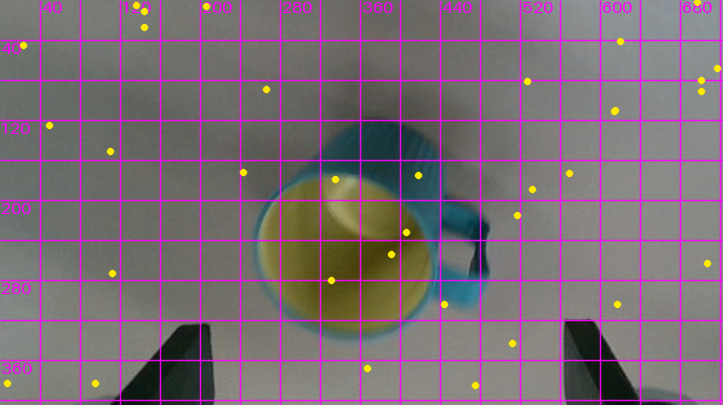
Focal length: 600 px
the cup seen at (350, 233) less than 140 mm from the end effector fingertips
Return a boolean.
False
